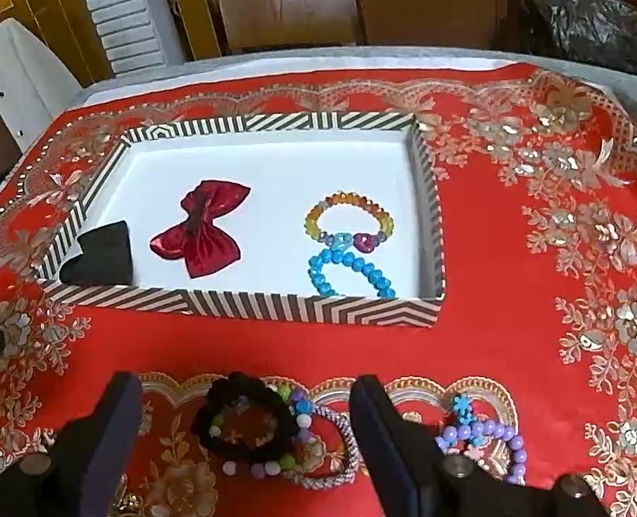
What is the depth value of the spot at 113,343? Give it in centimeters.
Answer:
I'd estimate 30.0 cm.
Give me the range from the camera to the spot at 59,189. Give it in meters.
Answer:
Around 0.448 m.
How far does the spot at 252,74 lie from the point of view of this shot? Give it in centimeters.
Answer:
It's about 58.7 cm away.
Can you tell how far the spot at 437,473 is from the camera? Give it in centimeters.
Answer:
Estimated at 7.9 cm.
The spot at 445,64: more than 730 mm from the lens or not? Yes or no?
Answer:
no
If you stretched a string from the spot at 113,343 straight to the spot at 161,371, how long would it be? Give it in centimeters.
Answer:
Straight line: 5.3 cm.
